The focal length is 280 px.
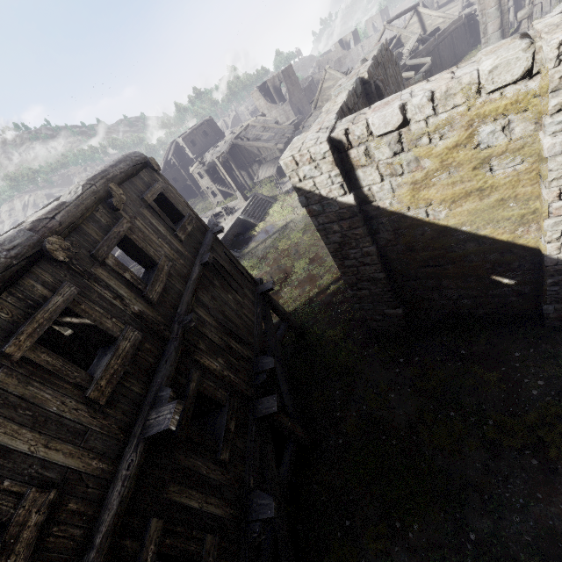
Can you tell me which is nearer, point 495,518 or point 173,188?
point 495,518

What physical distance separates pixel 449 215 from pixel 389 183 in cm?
156

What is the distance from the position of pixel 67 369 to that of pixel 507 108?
7899mm

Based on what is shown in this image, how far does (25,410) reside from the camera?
3.28 m

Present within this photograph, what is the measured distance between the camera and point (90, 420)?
3.81m

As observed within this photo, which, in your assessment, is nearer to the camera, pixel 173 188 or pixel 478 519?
pixel 478 519

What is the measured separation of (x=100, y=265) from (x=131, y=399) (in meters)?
2.39

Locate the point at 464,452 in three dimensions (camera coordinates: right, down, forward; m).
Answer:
(4.37, 4.10, 6.70)

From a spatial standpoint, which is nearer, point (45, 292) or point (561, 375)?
point (45, 292)

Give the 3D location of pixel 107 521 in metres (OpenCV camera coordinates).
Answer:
(-2.07, 2.87, 3.36)

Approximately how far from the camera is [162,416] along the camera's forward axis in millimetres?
4234

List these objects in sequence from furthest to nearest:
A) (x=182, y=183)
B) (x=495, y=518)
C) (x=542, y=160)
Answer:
(x=182, y=183) → (x=495, y=518) → (x=542, y=160)

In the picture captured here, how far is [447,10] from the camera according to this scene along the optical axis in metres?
34.6

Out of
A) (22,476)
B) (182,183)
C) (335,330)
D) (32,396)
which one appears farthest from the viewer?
(182,183)

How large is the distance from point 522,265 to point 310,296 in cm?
985

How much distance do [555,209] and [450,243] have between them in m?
1.96

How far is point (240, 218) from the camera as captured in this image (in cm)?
2578

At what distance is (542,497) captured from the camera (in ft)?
17.6

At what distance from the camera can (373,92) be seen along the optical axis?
30.2ft

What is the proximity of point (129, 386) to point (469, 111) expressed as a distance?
7.39 meters

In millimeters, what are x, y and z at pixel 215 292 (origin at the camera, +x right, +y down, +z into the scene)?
(-1822, 330, 7824)

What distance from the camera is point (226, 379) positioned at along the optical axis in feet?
21.6

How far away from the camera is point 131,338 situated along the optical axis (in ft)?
15.8
